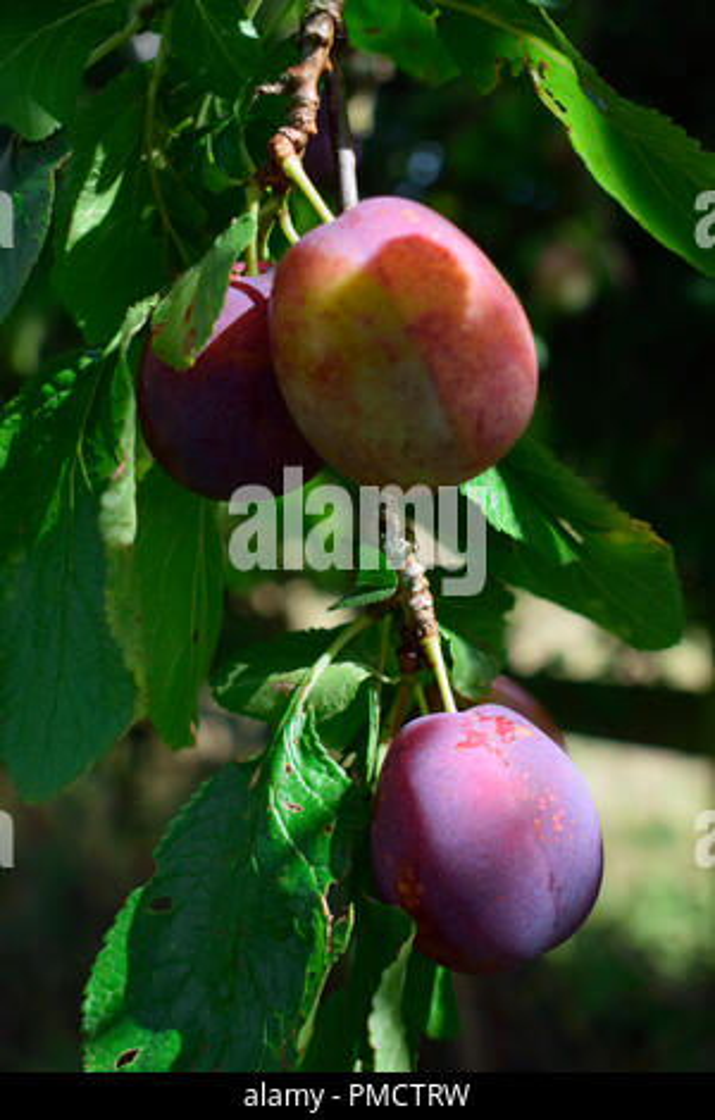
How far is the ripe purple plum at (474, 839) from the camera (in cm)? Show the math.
Endpoints: (487, 705), (487, 970)
True size ≈ 4.4 cm
Apparent size = 970 − 705 = 265 px
Focal length ≈ 2610 px
Distance = focal length × true size ÷ apparent size = 2610 × 4.4 ÷ 265 = 43.3 cm
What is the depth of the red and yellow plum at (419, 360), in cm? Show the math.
Endpoints: (403, 199), (403, 489)
True size ≈ 4.5 cm
Apparent size = 489 − 199 = 290 px
Distance = focal length × true size ÷ apparent size = 2610 × 4.5 ÷ 290 = 40.5 cm
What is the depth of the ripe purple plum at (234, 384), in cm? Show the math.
Endpoints: (231, 279), (281, 491)
True size ≈ 3.5 cm
Apparent size = √((281 − 231)² + (491 − 279)²) = 218 px
Distance = focal length × true size ÷ apparent size = 2610 × 3.5 ÷ 218 = 41.9 cm
